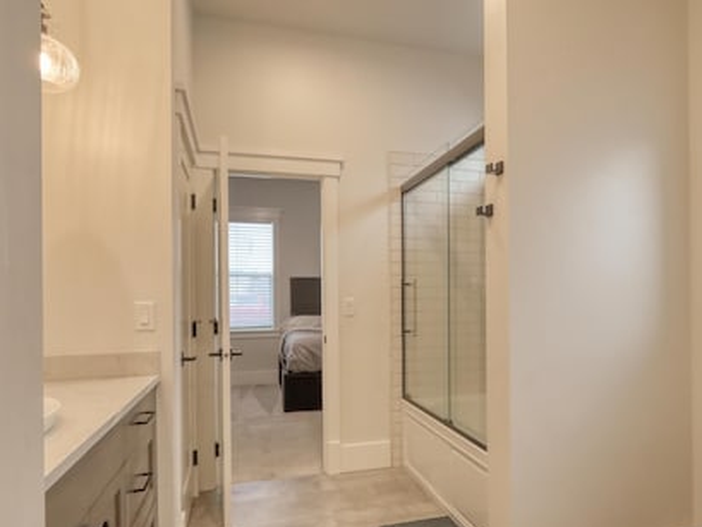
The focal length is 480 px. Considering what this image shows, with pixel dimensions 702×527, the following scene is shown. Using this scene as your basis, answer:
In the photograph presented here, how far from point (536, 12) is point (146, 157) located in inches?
66.3

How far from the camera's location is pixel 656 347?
1.93 meters

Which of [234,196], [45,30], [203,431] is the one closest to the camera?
[45,30]

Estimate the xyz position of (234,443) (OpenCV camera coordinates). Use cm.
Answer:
(-96, 152, 405)

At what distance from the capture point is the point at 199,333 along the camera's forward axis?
313 centimetres

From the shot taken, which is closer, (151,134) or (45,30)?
(45,30)

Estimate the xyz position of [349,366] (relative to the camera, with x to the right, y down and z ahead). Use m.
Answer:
(0.00, 0.74, 3.39)

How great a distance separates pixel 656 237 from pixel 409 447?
2.13m

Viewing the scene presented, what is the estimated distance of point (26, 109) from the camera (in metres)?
0.49

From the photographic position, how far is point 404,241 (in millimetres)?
3551

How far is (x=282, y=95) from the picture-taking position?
3467 millimetres

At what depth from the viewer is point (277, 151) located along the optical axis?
3389 millimetres

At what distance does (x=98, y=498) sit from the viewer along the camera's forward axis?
4.06 ft

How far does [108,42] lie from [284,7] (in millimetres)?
1441

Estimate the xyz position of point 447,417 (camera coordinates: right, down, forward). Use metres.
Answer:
(0.59, 0.95, 2.85)

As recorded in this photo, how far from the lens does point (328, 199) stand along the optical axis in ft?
11.3

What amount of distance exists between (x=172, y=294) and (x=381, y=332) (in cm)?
169

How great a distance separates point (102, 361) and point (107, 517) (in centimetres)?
89

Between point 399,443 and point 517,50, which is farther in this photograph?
point 399,443

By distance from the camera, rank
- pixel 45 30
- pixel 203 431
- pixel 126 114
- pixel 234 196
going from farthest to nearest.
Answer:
pixel 234 196
pixel 203 431
pixel 126 114
pixel 45 30

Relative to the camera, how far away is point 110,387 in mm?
1850

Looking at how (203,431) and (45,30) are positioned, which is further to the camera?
(203,431)

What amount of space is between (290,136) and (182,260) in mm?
1194
